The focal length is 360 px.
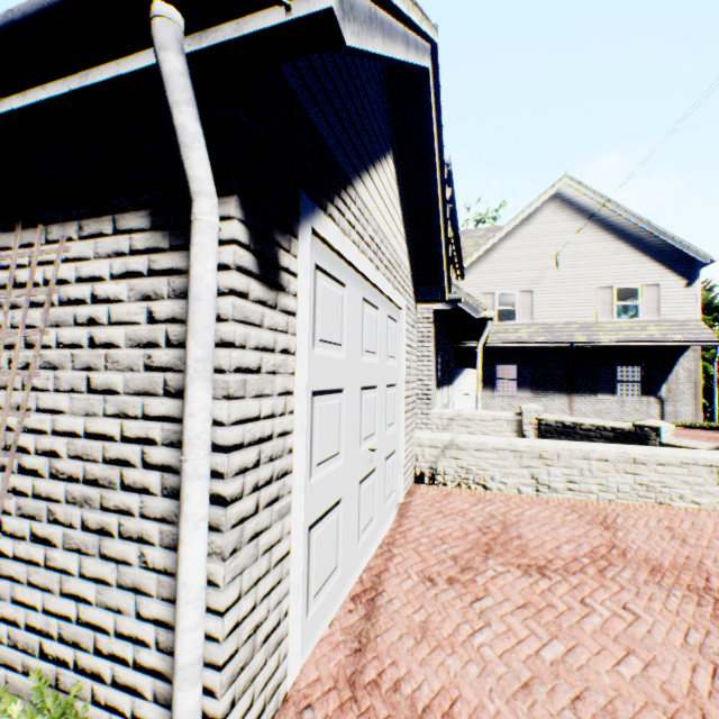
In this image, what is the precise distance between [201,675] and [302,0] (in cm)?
275

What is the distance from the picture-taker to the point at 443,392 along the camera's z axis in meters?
11.6

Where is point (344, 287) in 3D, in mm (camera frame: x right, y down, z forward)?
(-132, -630, 3125)

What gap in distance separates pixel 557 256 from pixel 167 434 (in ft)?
62.9

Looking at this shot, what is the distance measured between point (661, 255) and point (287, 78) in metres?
19.5

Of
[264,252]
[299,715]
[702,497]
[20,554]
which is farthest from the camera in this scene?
[702,497]

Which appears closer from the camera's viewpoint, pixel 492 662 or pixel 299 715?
pixel 299 715

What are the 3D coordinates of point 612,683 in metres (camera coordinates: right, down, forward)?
(1.89, 2.41, 2.68)

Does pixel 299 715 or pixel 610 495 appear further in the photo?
pixel 610 495

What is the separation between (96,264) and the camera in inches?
74.6

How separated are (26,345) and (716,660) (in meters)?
5.34

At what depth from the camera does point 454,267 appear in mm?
16219

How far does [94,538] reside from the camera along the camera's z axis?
181 cm

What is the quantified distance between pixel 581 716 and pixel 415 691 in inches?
45.0

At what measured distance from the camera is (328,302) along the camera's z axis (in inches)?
110

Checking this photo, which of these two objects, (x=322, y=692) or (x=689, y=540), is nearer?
(x=322, y=692)

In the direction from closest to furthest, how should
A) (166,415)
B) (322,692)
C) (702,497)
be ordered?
(166,415)
(322,692)
(702,497)

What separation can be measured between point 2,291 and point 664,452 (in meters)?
7.41

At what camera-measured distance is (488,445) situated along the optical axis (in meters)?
5.88

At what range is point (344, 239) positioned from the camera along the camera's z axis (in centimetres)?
296

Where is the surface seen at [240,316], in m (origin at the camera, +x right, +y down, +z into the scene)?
(-0.55, -0.20, 1.67)

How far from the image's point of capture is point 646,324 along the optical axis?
51.1 ft

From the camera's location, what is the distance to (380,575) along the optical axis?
3.79 meters
